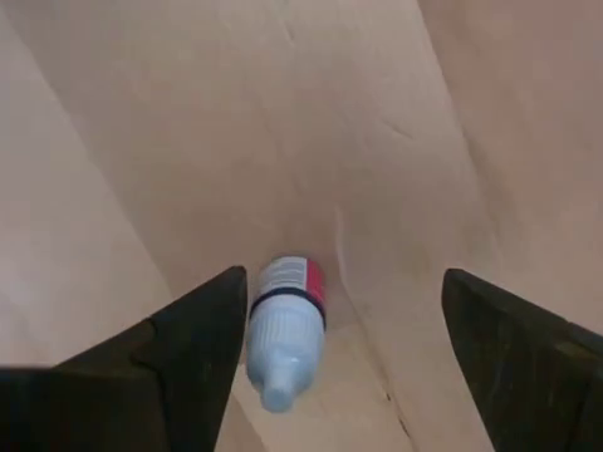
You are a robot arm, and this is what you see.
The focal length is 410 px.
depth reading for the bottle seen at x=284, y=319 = 0.08 metres.
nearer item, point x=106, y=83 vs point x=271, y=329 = Point x=271, y=329.
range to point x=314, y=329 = 0.09 metres.
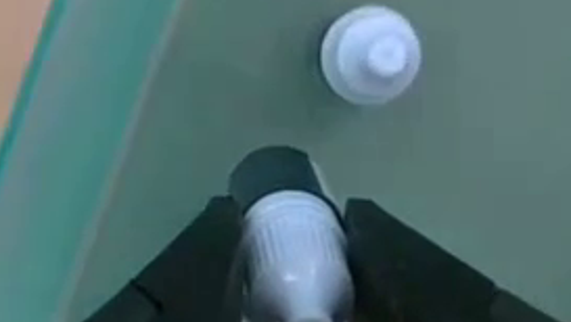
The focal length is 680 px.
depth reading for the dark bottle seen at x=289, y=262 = 0.09 metres.
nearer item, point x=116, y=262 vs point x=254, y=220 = Point x=254, y=220.
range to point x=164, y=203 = 0.16 metres.
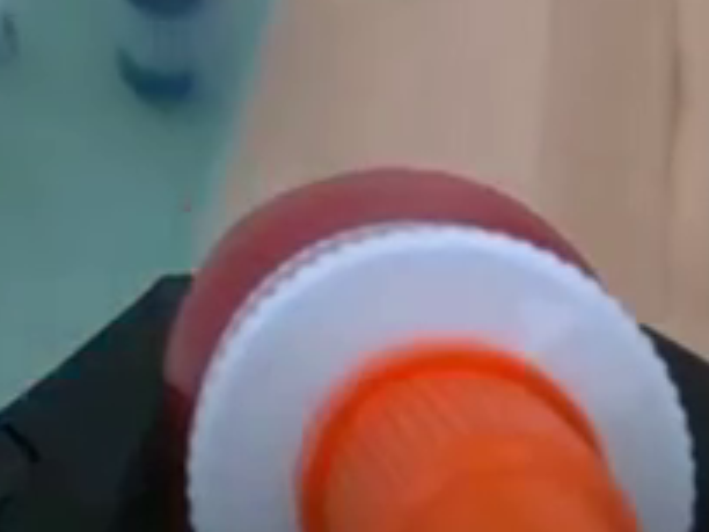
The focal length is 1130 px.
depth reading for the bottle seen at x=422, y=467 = 0.06 metres.
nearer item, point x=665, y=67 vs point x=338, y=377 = Point x=338, y=377.
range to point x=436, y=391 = 0.06 metres.
